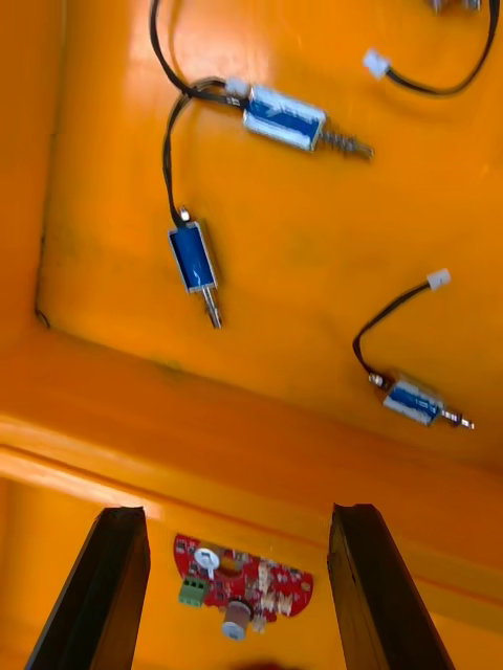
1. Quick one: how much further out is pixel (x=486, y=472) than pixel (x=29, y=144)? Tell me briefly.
By about 5.2 cm.
